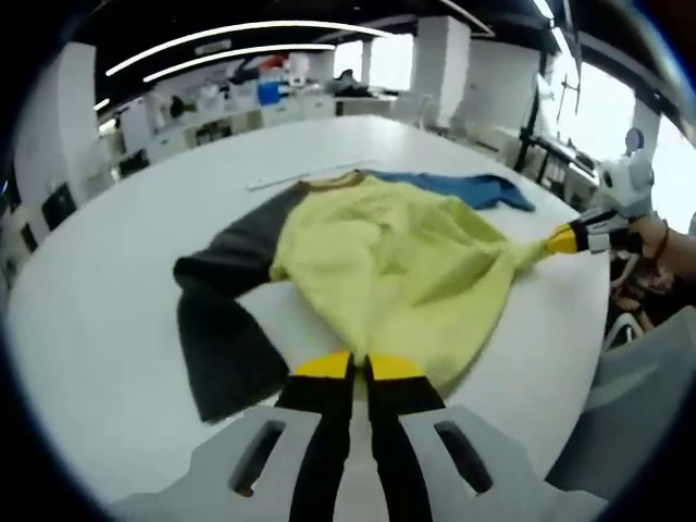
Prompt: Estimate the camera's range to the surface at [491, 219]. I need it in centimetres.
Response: 34.3

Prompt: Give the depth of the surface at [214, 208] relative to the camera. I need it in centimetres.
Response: 33.3

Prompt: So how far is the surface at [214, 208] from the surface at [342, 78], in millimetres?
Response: 3768

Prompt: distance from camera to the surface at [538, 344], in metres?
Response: 0.173

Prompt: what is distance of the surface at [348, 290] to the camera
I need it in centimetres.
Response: 15.6

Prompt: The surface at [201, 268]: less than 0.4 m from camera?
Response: yep

